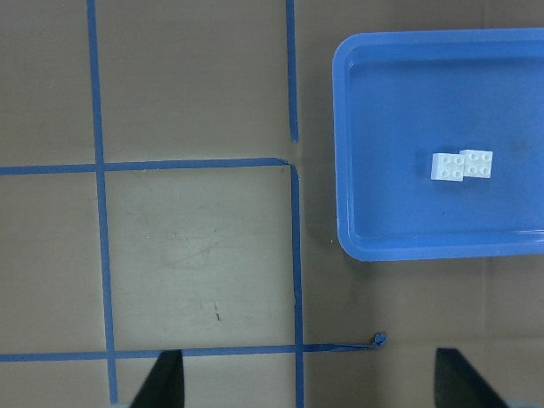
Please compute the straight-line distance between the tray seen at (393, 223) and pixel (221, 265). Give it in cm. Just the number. 22.4
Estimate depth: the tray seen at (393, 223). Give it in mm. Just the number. 518
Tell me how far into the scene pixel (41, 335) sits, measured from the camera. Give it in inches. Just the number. 21.0
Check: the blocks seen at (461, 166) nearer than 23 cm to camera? no
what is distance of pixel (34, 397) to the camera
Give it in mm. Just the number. 540
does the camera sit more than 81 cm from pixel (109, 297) no
